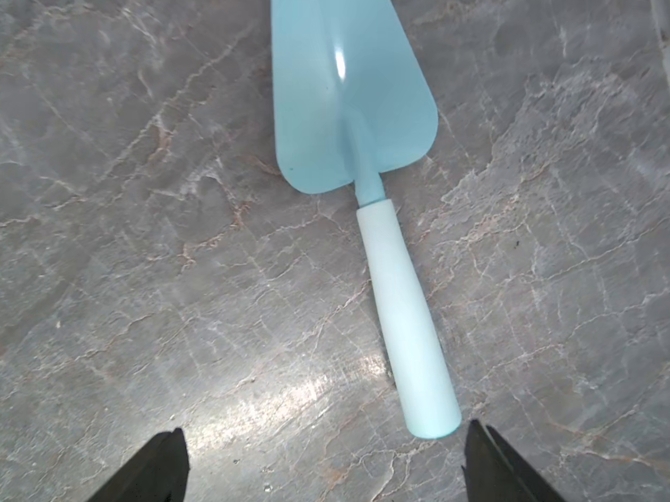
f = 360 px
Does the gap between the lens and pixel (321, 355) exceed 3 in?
Yes

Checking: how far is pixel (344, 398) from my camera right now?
Around 7.5 in

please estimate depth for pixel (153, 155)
Around 6.6 in

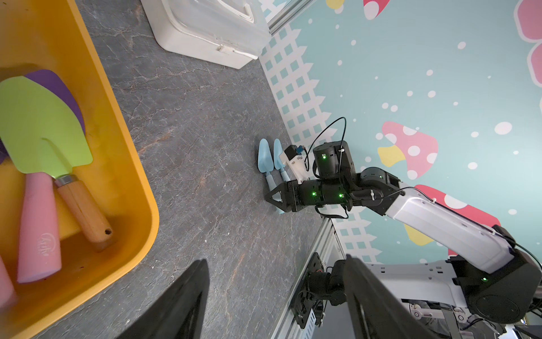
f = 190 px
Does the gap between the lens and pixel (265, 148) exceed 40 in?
No

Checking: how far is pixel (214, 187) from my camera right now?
Around 15.5 in

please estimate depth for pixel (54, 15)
Around 8.9 in

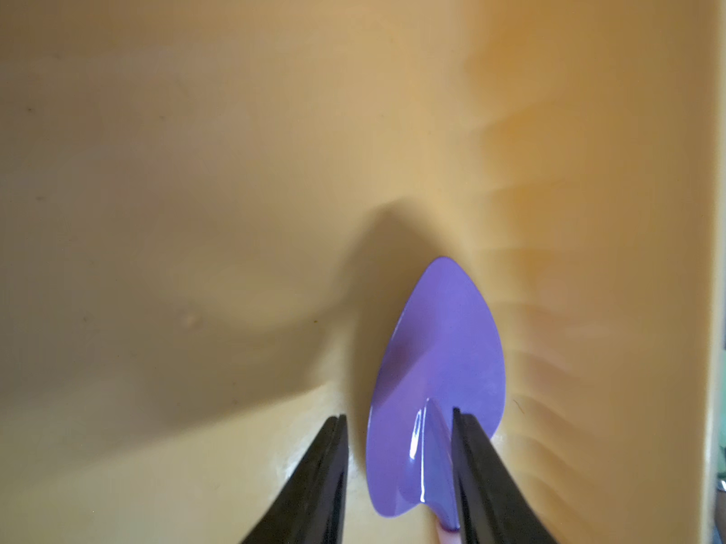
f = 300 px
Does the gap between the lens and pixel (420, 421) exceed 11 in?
No

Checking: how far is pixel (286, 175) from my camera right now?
Around 3.8 in

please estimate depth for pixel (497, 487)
Around 2.5 in

